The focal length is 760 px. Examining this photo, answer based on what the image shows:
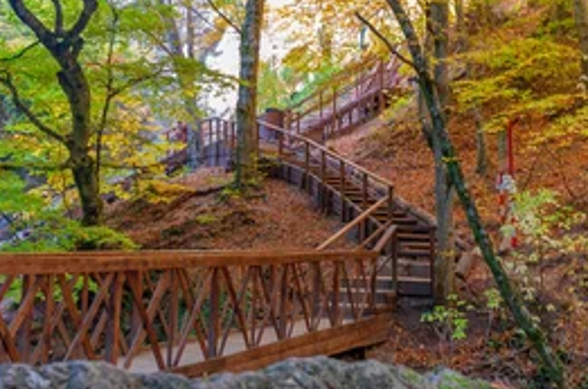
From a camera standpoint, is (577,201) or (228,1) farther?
(228,1)

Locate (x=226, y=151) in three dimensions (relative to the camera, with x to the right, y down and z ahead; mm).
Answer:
(-1839, -1182, 20526)

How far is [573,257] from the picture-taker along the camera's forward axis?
1048 centimetres

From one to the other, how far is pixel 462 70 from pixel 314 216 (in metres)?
5.44

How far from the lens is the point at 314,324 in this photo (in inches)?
341

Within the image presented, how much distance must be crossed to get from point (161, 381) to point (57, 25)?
296 inches

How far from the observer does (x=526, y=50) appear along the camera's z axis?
1104cm

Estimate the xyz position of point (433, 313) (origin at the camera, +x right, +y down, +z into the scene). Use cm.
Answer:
(167, 141, 952)

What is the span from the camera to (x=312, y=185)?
622 inches

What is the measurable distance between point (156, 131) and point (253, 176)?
14.7 feet

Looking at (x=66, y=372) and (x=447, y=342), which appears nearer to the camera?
(x=66, y=372)

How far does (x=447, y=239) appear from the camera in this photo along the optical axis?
9429 millimetres

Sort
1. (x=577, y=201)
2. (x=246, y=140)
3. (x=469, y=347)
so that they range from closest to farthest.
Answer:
(x=469, y=347)
(x=577, y=201)
(x=246, y=140)

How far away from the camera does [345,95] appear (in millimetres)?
25020

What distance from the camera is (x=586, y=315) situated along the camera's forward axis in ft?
28.8

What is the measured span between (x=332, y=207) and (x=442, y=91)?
562 centimetres

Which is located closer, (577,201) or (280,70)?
(577,201)

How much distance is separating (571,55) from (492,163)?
7.91 feet

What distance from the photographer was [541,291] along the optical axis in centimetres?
898

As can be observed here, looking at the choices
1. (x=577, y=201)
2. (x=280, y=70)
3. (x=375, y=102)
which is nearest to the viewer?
(x=577, y=201)

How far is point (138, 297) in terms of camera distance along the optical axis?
18.9ft

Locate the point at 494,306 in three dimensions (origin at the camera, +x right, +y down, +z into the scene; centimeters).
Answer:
(228, 126, 902)

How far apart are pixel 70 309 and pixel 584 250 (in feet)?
23.9
